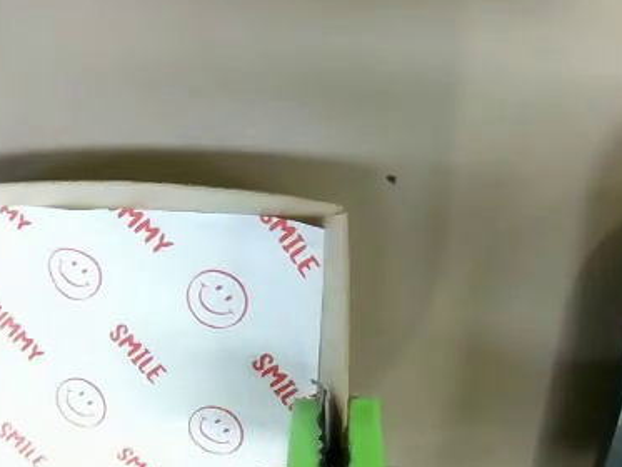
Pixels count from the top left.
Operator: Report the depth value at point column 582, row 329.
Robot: 0.161m.
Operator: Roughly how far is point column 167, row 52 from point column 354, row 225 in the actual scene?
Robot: 0.069m.
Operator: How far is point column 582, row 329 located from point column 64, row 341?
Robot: 0.152m.
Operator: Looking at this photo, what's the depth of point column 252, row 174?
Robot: 0.161m.
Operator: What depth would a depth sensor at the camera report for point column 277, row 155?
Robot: 0.160m.
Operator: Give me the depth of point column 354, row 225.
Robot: 0.162m.
